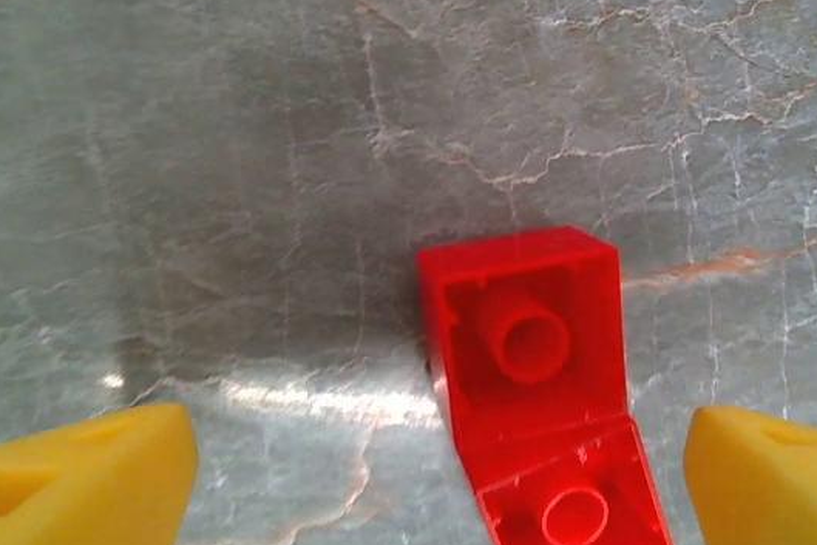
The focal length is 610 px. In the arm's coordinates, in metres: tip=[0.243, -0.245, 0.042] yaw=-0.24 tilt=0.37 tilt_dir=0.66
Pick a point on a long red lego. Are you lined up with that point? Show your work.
Long red lego: at (522, 308)
Where the gripper would land: (404, 357)
Offset right in the image ≈ 0.017 m
Offset up in the image ≈ 0.015 m
Image right, in the arm's axes = (cos(yaw), sin(yaw)) = (cos(-0.24), sin(-0.24)) = (0.971, -0.238)
Image up, in the arm's axes = (-sin(yaw), cos(yaw)) = (0.238, 0.971)
Move = offset right · image right + offset up · image up = 0.017 · (0.971, -0.238) + 0.015 · (0.238, 0.971) = (0.020, 0.011) m
Target = tip + move = (0.243, -0.245) + (0.020, 0.011) = (0.263, -0.234) m
Length of the move = √(0.020² + 0.011²) = 0.023 m
Lined up (within 0.02 m)? 0.023 ≥ 0.02, so no
